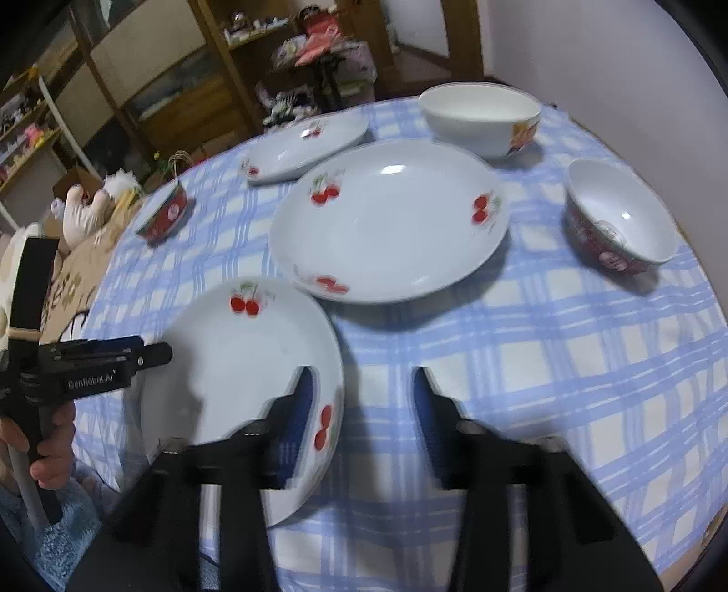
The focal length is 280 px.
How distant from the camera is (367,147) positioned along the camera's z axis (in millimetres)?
250

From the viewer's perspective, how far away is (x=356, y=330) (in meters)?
0.189

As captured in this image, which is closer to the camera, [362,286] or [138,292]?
[362,286]

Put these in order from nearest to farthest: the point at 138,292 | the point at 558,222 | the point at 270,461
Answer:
1. the point at 270,461
2. the point at 558,222
3. the point at 138,292

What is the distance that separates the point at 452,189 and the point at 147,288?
0.376 metres

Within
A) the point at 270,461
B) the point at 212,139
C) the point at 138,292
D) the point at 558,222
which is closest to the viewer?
the point at 270,461

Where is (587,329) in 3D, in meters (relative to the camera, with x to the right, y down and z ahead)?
(0.147, 0.018, 0.141)

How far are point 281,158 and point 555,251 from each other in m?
0.364

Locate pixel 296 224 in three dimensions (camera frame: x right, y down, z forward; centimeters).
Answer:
(-5.9, -6.9, 23.7)

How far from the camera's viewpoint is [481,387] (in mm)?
147

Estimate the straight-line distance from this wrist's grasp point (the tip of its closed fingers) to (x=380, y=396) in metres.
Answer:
0.042

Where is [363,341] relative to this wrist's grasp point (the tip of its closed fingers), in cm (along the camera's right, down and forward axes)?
(-0.1, -1.1, 5.5)

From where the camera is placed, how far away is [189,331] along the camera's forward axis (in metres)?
0.207

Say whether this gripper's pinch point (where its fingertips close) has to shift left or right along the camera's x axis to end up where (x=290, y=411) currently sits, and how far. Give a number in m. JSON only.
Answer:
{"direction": "left", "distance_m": 0.025}

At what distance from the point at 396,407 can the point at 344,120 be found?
1.305 ft

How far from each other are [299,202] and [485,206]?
0.163 m

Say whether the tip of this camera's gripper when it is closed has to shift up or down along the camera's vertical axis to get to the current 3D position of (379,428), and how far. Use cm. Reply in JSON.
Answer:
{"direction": "down", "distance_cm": 3.8}

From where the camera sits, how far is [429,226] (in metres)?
0.214

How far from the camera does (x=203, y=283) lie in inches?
9.97

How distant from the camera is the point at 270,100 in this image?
44.13 inches

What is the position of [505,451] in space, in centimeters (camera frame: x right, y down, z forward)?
(4.0, 4.1, 6.3)

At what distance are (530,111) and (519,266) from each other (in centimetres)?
19.4

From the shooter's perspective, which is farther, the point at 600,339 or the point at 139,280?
the point at 139,280

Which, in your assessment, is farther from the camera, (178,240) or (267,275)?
(178,240)

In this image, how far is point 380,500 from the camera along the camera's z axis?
5.13 inches

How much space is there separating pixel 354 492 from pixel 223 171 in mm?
469

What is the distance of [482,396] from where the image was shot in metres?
0.145
